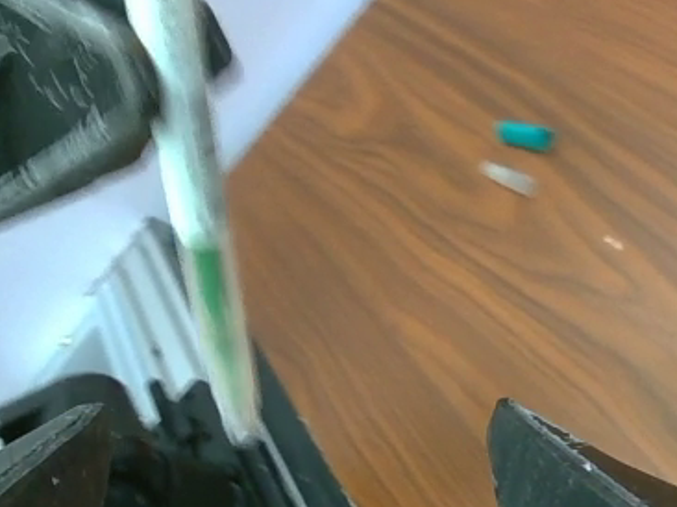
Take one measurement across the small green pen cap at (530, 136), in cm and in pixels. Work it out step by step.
True size ≈ 3.4 cm
Opposite edges: (496, 128), (553, 142)
Apparent size = sqrt((553 - 496)^2 + (142 - 128)^2) = 59 px
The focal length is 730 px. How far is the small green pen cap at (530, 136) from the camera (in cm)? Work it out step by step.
Depth = focal length * true size / apparent size = 730 * 3.4 / 59 = 42.1 cm
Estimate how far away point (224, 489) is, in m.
0.429
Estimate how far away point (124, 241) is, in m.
0.654
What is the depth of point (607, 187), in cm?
36.8
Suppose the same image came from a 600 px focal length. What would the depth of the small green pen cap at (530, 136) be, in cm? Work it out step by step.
Depth = focal length * true size / apparent size = 600 * 3.4 / 59 = 34.6 cm
